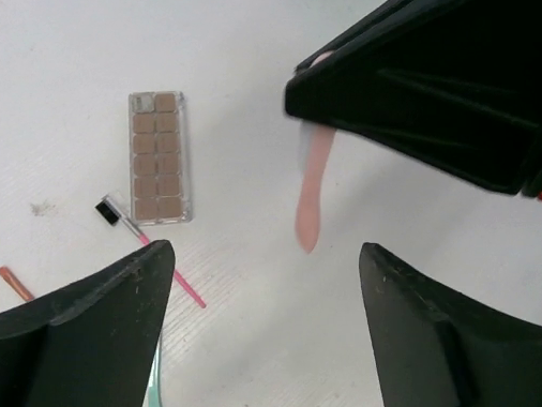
**Which half, bottom or top, does the pink applicator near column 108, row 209 occupy after the frame is given a three-quarter turn anticlockwise?
[A] bottom
[B] top**
B

**Using clock directions with 12 straight ahead, is the brown palette nearer 3 o'clock or 9 o'clock for someone behind the camera facing the same way?
[A] 9 o'clock
[B] 3 o'clock**
A

**Does hugging the right side of the frame give more or less clearance from the pink applicator than hugging the left side?
[A] more
[B] less**
A

